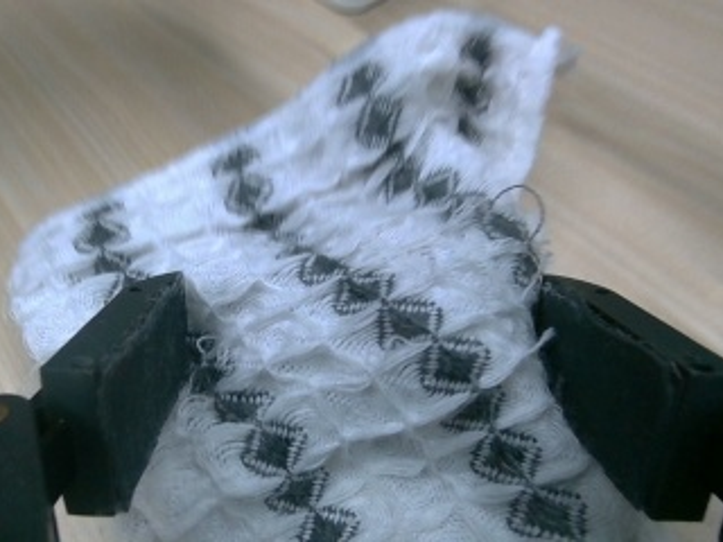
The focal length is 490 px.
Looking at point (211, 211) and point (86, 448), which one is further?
point (211, 211)

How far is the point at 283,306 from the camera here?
90 millimetres

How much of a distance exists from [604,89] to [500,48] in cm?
7.0

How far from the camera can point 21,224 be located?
0.136 metres

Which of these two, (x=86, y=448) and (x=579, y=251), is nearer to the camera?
(x=86, y=448)

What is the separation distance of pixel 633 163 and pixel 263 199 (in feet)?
0.361

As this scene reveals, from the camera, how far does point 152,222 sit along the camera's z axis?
10.9 cm

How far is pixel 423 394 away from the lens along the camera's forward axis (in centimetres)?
8.3

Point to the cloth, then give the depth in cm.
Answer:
(369, 226), 10.2 cm

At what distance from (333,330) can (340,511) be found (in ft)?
0.096

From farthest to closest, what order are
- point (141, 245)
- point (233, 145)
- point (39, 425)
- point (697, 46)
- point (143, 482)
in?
point (697, 46)
point (233, 145)
point (141, 245)
point (143, 482)
point (39, 425)

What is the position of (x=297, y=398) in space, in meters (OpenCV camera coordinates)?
(-0.011, 0.022, 0.083)

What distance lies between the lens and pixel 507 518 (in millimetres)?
80

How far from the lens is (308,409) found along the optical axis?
82mm

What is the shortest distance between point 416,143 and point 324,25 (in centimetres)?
10.0

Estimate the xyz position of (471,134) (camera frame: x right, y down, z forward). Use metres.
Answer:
(0.025, -0.031, 0.116)

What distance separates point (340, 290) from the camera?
0.090 m

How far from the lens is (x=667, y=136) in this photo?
0.157 m
